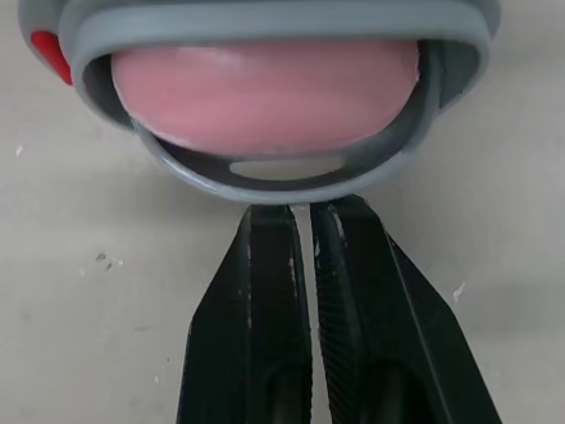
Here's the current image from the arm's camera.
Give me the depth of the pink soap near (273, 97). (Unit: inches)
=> 2.5 inches
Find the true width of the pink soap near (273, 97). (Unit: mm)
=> 14 millimetres
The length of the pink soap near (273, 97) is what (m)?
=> 0.040 metres
